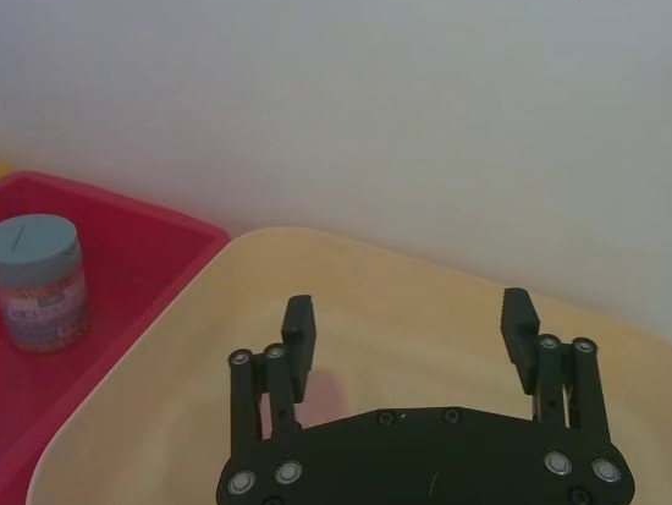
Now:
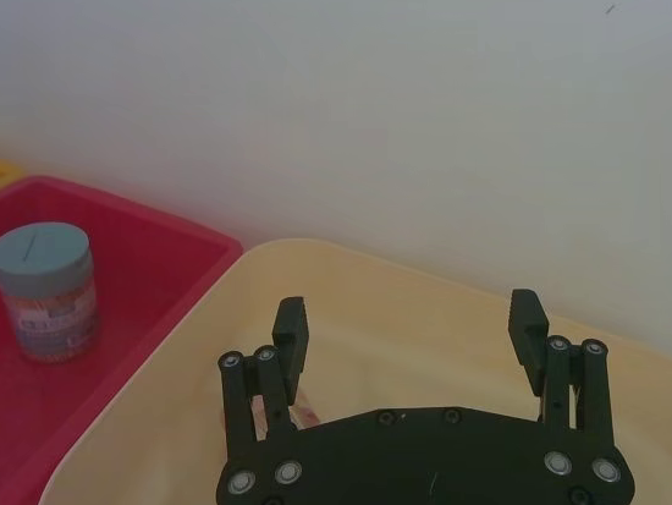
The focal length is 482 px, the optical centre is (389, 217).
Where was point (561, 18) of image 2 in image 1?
[532, 4]
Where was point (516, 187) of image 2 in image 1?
[495, 171]
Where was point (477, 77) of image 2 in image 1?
[453, 63]
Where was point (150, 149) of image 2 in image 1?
[137, 143]
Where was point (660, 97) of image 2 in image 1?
[630, 78]
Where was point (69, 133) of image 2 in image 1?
[55, 129]
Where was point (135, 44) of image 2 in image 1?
[118, 39]
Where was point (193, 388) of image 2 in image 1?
[183, 372]
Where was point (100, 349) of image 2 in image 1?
[91, 338]
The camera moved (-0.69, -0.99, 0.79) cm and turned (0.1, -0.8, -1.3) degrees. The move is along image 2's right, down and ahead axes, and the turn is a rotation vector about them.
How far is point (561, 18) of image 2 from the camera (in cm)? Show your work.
Match in image 1: (532, 4)
Lens distortion: small
With the camera's turn undone = (532, 4) rotated by (-0.1, 0.8, 1.3) degrees = (544, 7)
Disparity in x = 544 - 561 = -17 px
Pixels from centre = 544 - 389 = 155 px
Depth = (focal length * move right - pixels from centre * move ahead) / disparity = (482 * (-0.69) - 155 * 0.79) / (-17) = (-332.58 - 122.45) / (-17) = -455.03 / (-17) = 26.8 cm
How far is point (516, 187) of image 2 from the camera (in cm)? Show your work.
Match in image 1: (495, 171)
Lens distortion: small
With the camera's turn undone = (495, 171) rotated by (-0.1, 0.8, 1.3) degrees = (503, 174)
Disparity in x = 503 - 516 = -13 px
Pixels from centre = 503 - 389 = 114 px
Depth = (focal length * move right - pixels from centre * move ahead) / disparity = (482 * (-0.69) - 114 * 0.79) / (-13) = (-332.58 - 90.06) / (-13) = -422.64 / (-13) = 32.5 cm
